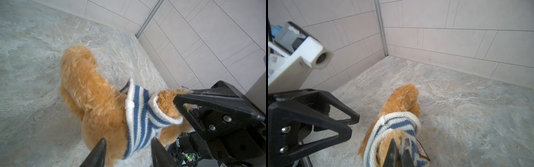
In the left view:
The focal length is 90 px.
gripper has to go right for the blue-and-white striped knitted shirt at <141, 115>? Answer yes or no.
yes

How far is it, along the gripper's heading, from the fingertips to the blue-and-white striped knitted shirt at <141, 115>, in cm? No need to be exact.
4 centimetres

